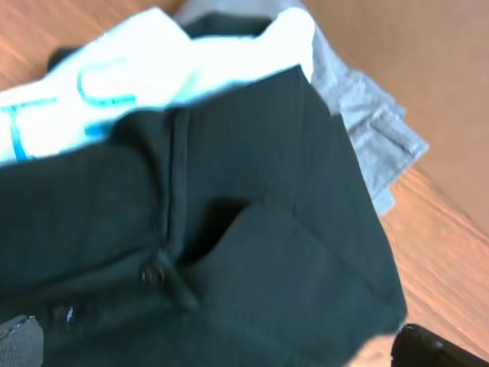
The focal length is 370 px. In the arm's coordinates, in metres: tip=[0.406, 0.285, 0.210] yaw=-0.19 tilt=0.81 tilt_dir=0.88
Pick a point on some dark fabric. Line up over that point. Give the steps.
Dark fabric: pixel (189, 251)
Spot straight below the gripper: (131, 317)
Gap right in the image ≈ 0.023 m
Gap up in the image ≈ 0.031 m
Image right, in the arm's axes = (cos(yaw), sin(yaw)) = (cos(-0.19), sin(-0.19)) = (0.982, -0.189)
Image up, in the arm's axes = (-sin(yaw), cos(yaw)) = (0.189, 0.982)
Move = gap right × image right + gap up × image up = 0.023 × (0.982, -0.189) + 0.031 × (0.189, 0.982) = (0.028, 0.026) m
New position = tip + move = (0.406, 0.285) + (0.028, 0.026) = (0.434, 0.311) m
Length of the move = √(0.028² + 0.026²) = 0.038 m
Lined up before the move (within 0.02 m)? 0.038 ≥ 0.02, so no
